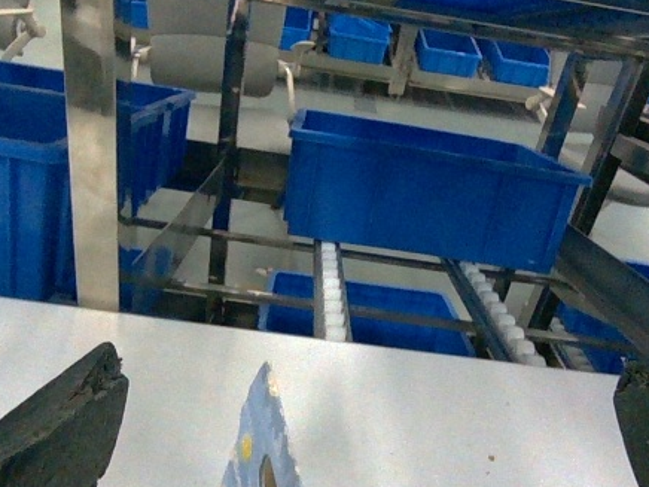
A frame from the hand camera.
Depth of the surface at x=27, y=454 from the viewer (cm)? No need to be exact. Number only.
7
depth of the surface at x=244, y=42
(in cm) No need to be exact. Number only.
110
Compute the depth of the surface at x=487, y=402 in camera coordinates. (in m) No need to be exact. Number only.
0.51
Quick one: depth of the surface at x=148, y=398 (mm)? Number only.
452
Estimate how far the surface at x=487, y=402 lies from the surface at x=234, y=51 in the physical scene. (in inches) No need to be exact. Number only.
33
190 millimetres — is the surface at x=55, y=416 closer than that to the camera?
yes
